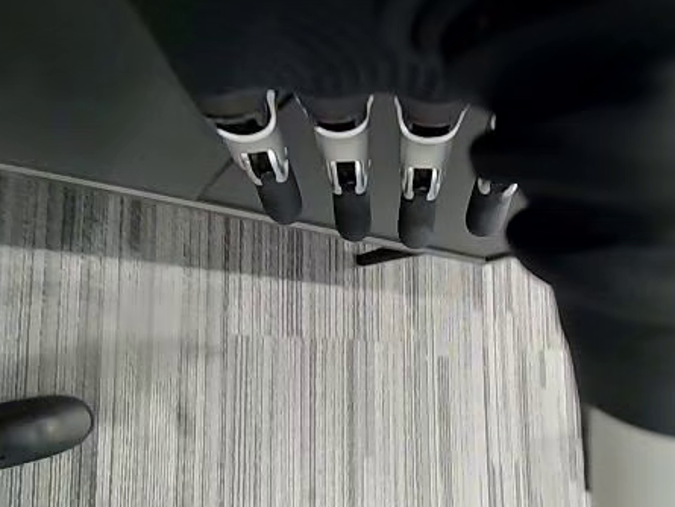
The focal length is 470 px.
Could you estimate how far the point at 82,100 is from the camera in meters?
0.272

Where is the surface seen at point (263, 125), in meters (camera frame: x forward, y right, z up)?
(0.134, -0.019, 0.033)

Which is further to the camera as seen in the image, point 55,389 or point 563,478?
point 563,478

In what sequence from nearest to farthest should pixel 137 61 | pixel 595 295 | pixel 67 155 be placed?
pixel 595 295 < pixel 137 61 < pixel 67 155

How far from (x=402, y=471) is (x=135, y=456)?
1.329ft

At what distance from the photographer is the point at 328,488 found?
676 millimetres

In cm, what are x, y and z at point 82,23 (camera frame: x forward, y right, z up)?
(21.4, -9.9, 8.9)

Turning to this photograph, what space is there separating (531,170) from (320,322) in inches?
26.43

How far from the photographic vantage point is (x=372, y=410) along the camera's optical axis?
740mm

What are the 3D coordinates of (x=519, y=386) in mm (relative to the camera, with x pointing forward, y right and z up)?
(920, 375, -274)

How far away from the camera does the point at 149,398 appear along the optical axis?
1.935ft

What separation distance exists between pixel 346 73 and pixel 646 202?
0.048 meters

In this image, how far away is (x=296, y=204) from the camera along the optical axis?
0.174 m

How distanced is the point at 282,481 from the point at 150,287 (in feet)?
1.031

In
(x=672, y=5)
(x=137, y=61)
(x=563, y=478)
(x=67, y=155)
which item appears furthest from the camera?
(x=563, y=478)

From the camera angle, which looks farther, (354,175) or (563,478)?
(563,478)

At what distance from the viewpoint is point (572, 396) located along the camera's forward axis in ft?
3.272

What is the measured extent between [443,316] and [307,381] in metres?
0.299

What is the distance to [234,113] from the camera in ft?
0.408

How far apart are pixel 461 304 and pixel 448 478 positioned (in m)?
0.321

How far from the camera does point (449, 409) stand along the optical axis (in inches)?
32.30

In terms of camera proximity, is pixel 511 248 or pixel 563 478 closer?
pixel 511 248

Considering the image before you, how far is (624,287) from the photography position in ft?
0.205
